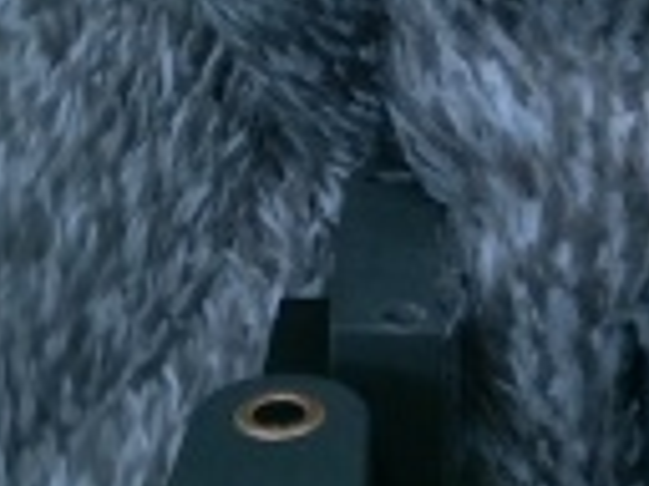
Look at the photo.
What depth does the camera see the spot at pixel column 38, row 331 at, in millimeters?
99 millimeters
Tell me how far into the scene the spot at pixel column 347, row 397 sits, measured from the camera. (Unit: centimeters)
7.3 centimeters
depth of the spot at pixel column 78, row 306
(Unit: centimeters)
9.9 centimeters
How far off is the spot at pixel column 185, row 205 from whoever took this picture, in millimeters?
101 millimeters
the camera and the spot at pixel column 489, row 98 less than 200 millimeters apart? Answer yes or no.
yes
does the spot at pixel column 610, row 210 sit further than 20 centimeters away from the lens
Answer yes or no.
no
